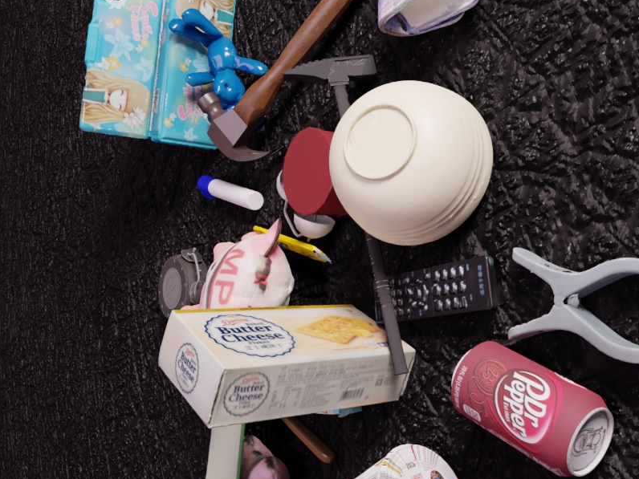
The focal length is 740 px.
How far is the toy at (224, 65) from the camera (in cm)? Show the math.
Edges: (168, 26), (245, 90)
Real span across the line of sight ~ 12.8 cm
Span in pixels = sqrt((245 - 168)**2 + (90 - 26)**2) = 100 px
Distance = focal length * real span / span in pixels = 740 * 12.8 / 100 = 94.7 cm
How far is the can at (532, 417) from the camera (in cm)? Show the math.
Edges: (454, 369), (608, 448)
Real span across the line of sight ~ 13.0 cm
Span in pixels = sqrt((608 - 454)**2 + (448 - 369)**2) = 173 px
Distance = focal length * real span / span in pixels = 740 * 13.0 / 173 = 55.6 cm
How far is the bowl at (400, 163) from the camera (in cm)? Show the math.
Edges: (328, 162), (493, 162)
Real span across the line of sight ~ 14.4 cm
Span in pixels = 493 - 328 = 165 px
Distance = focal length * real span / span in pixels = 740 * 14.4 / 165 = 64.6 cm
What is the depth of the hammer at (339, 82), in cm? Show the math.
Edges: (292, 67), (406, 373)
Real span across the line of sight ~ 31.2 cm
Span in pixels = sqrt((406 - 292)**2 + (373 - 67)**2) = 327 px
Distance = focal length * real span / span in pixels = 740 * 31.2 / 327 = 70.6 cm
